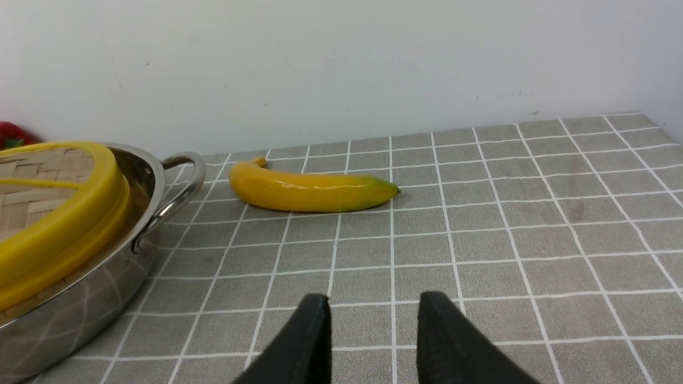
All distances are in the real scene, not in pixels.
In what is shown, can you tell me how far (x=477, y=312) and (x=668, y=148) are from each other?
0.917ft

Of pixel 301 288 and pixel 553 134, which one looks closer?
pixel 301 288

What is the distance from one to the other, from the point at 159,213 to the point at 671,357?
35.3cm

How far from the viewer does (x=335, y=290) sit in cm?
37.9

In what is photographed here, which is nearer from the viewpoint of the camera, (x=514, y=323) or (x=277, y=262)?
(x=514, y=323)

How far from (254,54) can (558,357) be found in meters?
0.40

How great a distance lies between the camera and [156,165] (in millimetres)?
423

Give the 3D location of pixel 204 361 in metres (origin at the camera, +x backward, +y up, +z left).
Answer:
(-0.343, -0.117, 0.094)

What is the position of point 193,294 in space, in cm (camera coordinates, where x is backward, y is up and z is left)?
(-40.3, -8.2, 11.9)

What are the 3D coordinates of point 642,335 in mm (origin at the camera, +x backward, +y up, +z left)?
(-295, -87, -182)

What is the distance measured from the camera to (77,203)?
1.154 feet

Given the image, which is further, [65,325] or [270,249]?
[270,249]

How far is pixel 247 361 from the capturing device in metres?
0.34

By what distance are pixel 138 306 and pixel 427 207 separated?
10.02 inches

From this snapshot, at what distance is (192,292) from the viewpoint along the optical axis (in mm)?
404

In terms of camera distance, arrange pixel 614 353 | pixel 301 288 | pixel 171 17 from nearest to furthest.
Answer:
pixel 614 353
pixel 301 288
pixel 171 17

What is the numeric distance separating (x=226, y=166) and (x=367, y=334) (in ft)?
0.99

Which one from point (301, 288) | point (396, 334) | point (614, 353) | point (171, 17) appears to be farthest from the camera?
point (171, 17)

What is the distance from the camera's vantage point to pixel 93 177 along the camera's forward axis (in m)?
0.38

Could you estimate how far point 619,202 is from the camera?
40.2 centimetres

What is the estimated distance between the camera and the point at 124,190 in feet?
1.32

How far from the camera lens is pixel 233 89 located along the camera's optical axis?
54.3 cm

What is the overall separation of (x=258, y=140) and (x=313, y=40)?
13.7cm
